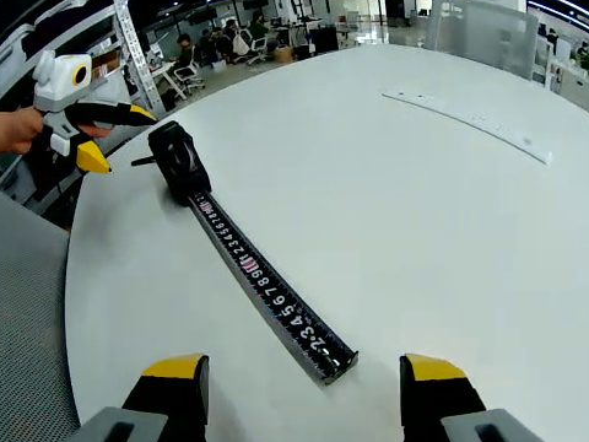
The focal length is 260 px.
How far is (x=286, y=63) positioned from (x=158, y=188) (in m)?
5.019

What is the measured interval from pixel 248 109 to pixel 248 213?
0.302 meters

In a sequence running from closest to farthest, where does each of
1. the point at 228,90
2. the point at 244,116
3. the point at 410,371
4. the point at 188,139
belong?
the point at 410,371, the point at 188,139, the point at 244,116, the point at 228,90

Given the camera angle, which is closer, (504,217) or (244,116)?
(504,217)

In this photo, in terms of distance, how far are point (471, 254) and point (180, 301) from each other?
0.240 metres

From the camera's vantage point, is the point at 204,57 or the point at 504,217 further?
the point at 204,57

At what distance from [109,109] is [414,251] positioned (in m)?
0.413

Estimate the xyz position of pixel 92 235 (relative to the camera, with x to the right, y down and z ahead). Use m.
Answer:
(-0.297, 0.016, 0.299)

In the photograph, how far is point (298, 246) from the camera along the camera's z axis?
21.2 cm

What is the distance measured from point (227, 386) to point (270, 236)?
0.421 feet

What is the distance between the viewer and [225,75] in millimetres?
4760

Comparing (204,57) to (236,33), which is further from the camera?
(204,57)

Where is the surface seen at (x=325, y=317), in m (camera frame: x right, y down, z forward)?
(0.021, 0.064, 0.165)

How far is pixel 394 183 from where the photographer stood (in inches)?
9.57

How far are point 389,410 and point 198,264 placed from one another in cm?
18.9

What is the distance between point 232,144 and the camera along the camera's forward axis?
14.57 inches

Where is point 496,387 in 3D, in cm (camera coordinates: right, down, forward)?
(12.7, 10.2, 10.0)

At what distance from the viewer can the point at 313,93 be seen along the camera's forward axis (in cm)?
46.7

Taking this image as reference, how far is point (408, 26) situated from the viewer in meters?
4.387

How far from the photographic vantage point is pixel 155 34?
14.700 ft

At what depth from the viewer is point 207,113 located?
517mm

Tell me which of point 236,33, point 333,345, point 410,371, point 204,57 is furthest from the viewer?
point 204,57

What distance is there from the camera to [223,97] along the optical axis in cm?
58.6
